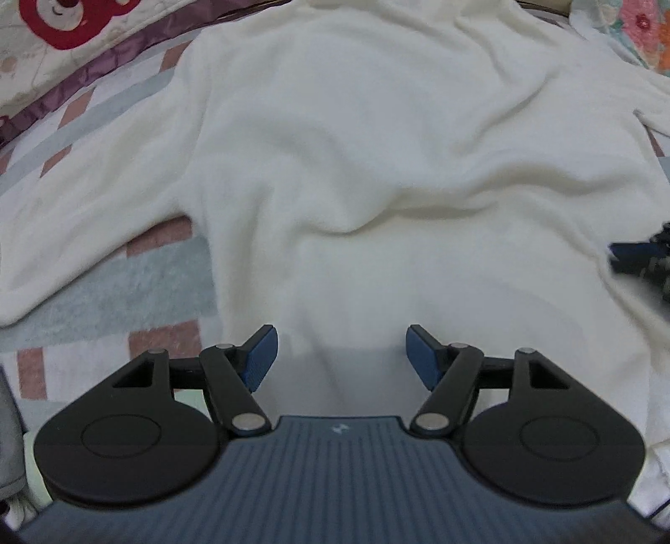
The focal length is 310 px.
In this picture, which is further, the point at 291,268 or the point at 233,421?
the point at 291,268

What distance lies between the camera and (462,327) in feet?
0.608

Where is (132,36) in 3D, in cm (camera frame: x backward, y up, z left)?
(-29.7, 34.0, 30.7)

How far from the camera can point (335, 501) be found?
0.040m

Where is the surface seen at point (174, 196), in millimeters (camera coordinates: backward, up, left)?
(-224, 53, 131)

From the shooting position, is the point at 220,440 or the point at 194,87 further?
the point at 194,87

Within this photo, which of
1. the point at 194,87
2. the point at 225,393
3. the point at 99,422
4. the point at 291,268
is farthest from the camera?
the point at 194,87

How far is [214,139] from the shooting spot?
0.768 feet

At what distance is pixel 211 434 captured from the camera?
0.054m

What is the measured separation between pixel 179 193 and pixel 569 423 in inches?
10.49

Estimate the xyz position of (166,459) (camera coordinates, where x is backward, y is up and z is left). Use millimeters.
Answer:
(-44, -38, 33)

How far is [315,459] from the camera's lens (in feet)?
0.167

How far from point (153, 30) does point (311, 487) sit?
0.537 meters

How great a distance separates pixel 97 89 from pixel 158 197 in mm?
330

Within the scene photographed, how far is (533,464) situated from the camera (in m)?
0.042

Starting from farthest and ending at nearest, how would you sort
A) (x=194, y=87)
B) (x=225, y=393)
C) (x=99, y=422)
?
(x=194, y=87) > (x=225, y=393) > (x=99, y=422)

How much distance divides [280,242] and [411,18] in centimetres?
30.1

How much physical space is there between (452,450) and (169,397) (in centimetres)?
6.6

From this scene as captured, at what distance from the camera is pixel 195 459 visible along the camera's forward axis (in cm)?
4.6

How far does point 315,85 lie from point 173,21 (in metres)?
0.300

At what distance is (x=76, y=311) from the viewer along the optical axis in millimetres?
215

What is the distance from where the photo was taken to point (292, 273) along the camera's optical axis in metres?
0.205

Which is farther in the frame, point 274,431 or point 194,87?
point 194,87
